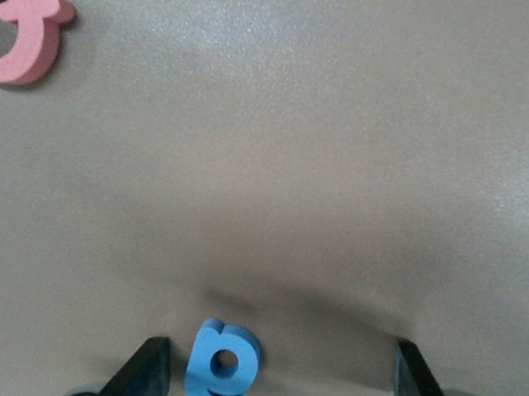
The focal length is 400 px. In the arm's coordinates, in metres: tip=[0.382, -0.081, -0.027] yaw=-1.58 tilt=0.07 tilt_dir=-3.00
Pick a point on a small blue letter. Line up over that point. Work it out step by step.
Small blue letter: pixel (215, 387)
Where the gripper would land: (281, 361)
Offset right in the picture ≈ -0.022 m
Offset up in the picture ≈ 0.005 m, ignoring height (the point only appears below the landing spot because of the viewpoint)
Picture right, in the arm's axes = (cos(yaw), sin(yaw)) = (cos(-1.58), sin(-1.58)) = (-0.009, -1.000)
Picture up, in the arm's axes = (-sin(yaw), cos(yaw)) = (1.000, -0.009)
Move = offset right × picture right + offset up × picture up = -0.022 × (-0.009, -1.000) + 0.005 × (1.000, -0.009) = (0.005, 0.022) m
Target = tip + move = (0.382, -0.081) + (0.005, 0.022) = (0.387, -0.059) m
Length of the move = √(0.005² + 0.022²) = 0.023 m
Already lined up (within 0.02 m)? 0.023 ≥ 0.02, so no
